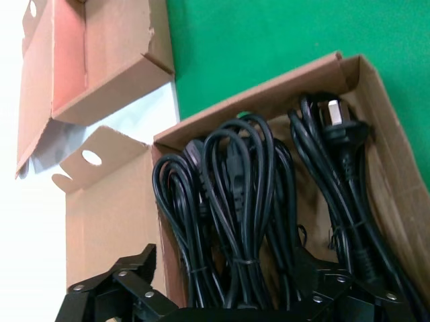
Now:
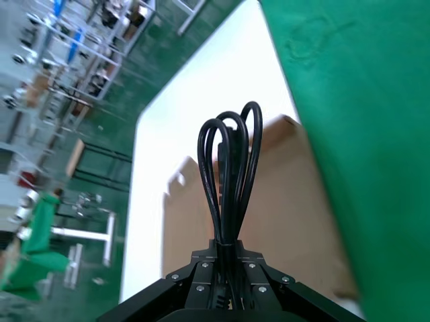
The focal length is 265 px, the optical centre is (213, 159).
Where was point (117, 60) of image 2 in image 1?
out of view
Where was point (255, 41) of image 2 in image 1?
out of view
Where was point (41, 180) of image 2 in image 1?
out of view
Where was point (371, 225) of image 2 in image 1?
[192, 20]
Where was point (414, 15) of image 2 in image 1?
out of view
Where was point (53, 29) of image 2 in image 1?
out of view
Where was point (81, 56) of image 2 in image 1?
out of view
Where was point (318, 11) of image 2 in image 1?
out of view
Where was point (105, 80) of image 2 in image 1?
out of view
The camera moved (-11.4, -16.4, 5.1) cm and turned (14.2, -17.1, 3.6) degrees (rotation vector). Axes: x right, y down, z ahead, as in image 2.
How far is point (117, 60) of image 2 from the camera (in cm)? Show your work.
Match in image 1: out of view, so can't triangulate
Estimated depth: about 354.3 cm
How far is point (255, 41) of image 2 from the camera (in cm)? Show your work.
Match in image 1: out of view, so can't triangulate
Estimated depth: about 56.2 cm
